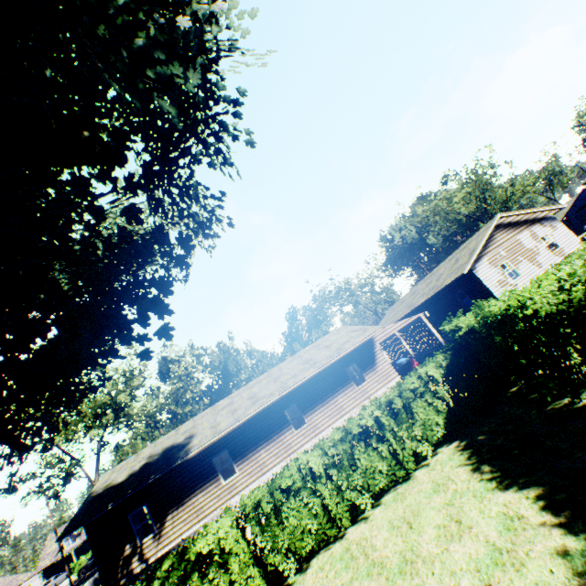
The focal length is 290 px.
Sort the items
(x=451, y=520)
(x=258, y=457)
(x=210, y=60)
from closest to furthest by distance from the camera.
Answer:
(x=451, y=520) → (x=210, y=60) → (x=258, y=457)

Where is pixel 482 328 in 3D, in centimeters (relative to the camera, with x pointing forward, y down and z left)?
(862, 104, -557)

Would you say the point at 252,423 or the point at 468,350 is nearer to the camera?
the point at 468,350

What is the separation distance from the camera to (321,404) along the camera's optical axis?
19375 mm

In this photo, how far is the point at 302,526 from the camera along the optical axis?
805 cm

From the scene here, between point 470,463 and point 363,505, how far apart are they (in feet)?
10.4

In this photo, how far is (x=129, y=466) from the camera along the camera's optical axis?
19.6 meters

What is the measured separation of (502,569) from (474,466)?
321 cm

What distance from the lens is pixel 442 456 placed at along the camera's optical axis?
8.93 m

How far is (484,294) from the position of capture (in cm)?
2153

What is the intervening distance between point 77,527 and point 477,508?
61.0 ft

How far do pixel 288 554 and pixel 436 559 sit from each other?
4195 mm

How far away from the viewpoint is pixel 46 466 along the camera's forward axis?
25.0 m

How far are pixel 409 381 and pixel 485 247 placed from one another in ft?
57.7

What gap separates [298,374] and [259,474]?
6336 mm

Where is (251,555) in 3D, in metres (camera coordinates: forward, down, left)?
(7.88, 7.05, 1.12)

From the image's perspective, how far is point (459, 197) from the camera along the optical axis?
210 ft

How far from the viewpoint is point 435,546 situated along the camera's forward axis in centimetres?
583

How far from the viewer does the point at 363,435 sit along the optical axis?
9.12m

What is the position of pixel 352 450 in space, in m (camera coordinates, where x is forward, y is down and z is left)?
(9.01, 4.86, -1.82)

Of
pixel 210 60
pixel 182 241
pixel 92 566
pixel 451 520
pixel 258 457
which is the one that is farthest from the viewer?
pixel 92 566

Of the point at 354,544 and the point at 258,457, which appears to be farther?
the point at 258,457

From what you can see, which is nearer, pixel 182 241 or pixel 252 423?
pixel 182 241
